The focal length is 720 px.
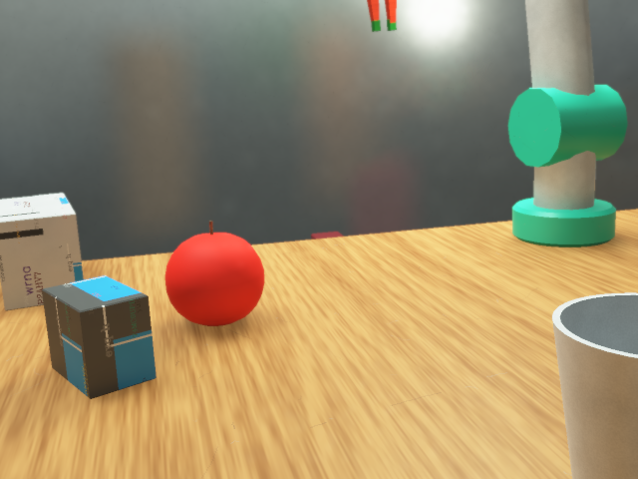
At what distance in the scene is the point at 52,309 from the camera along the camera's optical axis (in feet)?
1.482

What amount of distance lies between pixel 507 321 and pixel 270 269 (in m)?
0.248

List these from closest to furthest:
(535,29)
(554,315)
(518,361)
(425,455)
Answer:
(554,315)
(425,455)
(518,361)
(535,29)

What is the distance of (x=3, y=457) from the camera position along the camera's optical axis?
36.4 cm

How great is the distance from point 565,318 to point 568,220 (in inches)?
17.40

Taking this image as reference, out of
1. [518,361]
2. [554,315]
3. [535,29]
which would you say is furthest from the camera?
[535,29]

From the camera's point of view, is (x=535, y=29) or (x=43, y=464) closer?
(x=43, y=464)

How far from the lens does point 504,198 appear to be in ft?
9.206

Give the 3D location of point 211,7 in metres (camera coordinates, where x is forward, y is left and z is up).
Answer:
(2.794, 0.413, 0.894)

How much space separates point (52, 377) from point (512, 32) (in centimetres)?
252.1

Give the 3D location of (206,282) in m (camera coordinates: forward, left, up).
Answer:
(0.507, 0.078, -0.030)

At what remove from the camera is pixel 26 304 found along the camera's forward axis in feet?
1.982

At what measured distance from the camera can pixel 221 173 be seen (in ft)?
9.646

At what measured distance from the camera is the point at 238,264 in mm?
515

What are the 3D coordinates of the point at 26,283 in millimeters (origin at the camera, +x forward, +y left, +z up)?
(601, 243, -37)

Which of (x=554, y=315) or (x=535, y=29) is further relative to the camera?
(x=535, y=29)

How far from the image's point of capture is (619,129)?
0.725 m

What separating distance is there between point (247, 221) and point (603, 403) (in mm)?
2739

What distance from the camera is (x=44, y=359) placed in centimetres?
49.0

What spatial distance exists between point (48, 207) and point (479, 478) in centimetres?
46.3

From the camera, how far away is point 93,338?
421 mm

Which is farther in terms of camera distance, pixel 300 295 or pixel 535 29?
pixel 535 29

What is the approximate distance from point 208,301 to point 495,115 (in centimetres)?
240.7
